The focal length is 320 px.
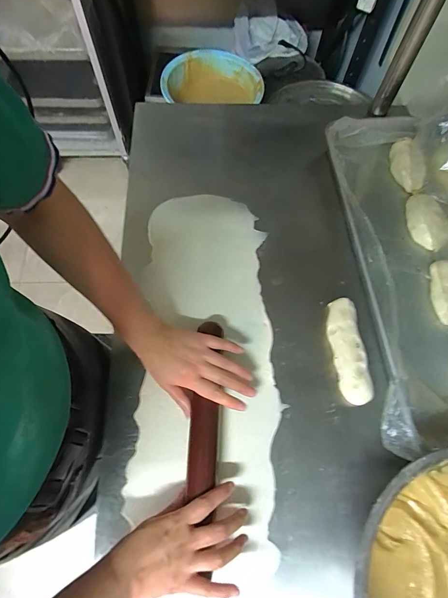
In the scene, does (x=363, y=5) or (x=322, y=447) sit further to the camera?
(x=363, y=5)

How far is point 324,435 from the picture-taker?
1.483 feet

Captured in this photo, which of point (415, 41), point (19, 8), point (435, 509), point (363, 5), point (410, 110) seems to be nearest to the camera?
point (435, 509)

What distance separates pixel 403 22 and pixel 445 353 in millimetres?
1071

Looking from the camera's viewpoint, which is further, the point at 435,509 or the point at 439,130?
the point at 439,130

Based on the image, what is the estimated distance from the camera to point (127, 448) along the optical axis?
0.44 metres

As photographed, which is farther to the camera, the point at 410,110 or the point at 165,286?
the point at 410,110

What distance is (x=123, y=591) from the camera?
308 mm

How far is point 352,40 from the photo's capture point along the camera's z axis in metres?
1.55

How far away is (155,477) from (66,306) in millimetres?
296

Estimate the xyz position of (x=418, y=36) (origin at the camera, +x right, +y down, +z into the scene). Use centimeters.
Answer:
(31.6, -42.3, 55.2)

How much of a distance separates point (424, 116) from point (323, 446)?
613mm

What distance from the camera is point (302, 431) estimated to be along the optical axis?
0.45m

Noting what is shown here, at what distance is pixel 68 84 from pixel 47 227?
4.516 ft

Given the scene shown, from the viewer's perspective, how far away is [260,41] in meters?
1.64

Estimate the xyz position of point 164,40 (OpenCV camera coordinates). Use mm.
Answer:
(-312, -1342, 1772)

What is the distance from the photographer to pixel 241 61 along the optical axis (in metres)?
1.32

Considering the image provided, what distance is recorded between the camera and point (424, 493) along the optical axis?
407 millimetres

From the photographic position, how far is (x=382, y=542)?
0.39m

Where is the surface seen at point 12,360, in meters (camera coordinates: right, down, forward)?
(-0.144, 0.042, 0.218)

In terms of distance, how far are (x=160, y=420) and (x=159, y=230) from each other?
31.6 cm

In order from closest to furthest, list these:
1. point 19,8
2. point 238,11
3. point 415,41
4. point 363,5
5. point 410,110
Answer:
point 415,41
point 410,110
point 363,5
point 19,8
point 238,11

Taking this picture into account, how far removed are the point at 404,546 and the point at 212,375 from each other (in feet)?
1.04
